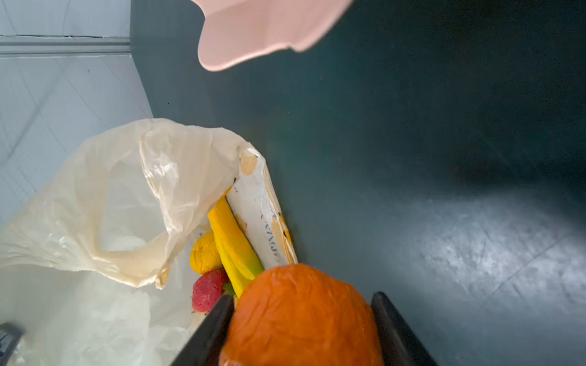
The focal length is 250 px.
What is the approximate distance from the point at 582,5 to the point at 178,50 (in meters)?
0.433

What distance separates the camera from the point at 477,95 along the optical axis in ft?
0.323

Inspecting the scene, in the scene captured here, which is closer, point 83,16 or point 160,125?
point 160,125

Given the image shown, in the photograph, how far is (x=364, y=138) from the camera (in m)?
0.151

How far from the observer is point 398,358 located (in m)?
0.067

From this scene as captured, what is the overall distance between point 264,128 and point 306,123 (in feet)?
0.217

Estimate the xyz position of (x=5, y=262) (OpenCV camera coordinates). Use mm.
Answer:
(-205, 52, 185)

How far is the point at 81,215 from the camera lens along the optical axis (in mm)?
184

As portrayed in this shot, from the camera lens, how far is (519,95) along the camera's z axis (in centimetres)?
8.8

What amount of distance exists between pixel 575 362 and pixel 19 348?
0.358m

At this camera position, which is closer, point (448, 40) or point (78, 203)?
point (448, 40)

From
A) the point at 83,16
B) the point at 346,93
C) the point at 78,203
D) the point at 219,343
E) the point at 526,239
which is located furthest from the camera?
the point at 83,16

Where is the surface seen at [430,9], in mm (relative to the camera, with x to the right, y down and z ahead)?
(60, -71, 103)

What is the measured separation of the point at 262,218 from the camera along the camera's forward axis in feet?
0.991

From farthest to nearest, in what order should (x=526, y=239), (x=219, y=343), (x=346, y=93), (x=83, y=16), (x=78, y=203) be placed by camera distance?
(x=83, y=16) > (x=78, y=203) > (x=346, y=93) > (x=526, y=239) > (x=219, y=343)

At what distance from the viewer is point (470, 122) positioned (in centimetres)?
10.3

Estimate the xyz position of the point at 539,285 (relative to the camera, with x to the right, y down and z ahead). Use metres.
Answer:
(0.102, 0.040, 0.103)

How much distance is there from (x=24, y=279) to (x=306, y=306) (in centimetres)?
26.3

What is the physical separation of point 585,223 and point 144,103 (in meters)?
0.820

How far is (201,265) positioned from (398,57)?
386mm

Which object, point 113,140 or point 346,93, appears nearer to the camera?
point 346,93

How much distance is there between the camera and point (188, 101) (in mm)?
411

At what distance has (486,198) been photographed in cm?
10.8
